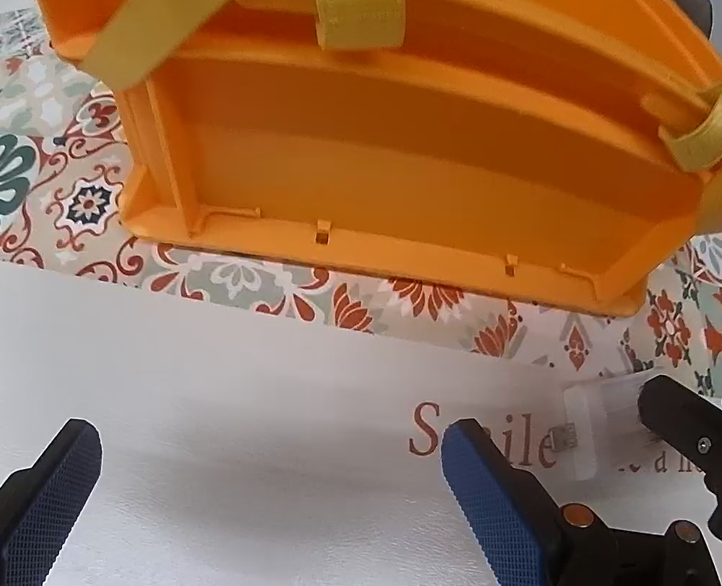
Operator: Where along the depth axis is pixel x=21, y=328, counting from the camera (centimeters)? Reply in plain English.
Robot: Estimated at 16.8 cm.
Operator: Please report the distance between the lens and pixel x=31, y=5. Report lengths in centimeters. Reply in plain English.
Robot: I'd say 29.6 cm.
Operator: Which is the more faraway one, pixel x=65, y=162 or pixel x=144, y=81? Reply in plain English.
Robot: Looks like pixel x=65, y=162.
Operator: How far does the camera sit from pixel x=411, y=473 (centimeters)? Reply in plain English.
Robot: Depth: 18.0 cm.
